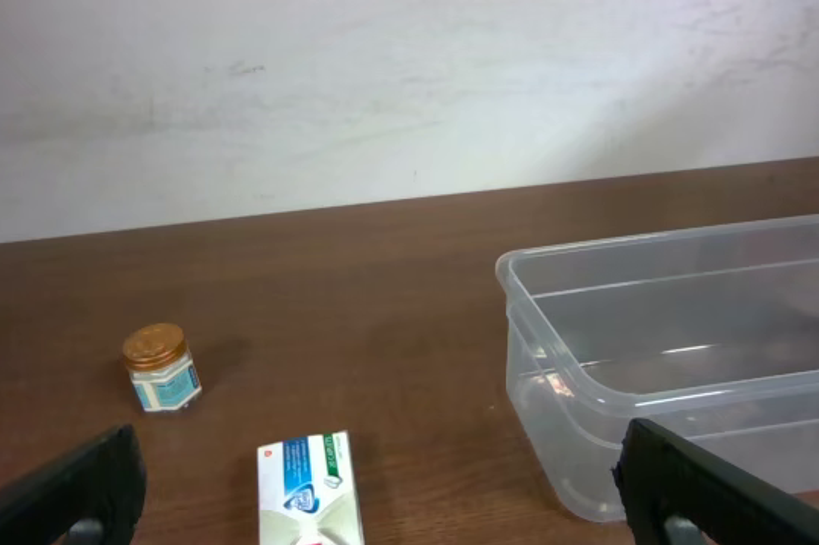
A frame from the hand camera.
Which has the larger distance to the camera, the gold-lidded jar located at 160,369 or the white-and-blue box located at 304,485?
The gold-lidded jar.
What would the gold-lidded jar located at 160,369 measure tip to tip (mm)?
Approx. 57 mm.
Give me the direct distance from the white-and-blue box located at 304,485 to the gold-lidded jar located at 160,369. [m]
Approx. 0.128 m.
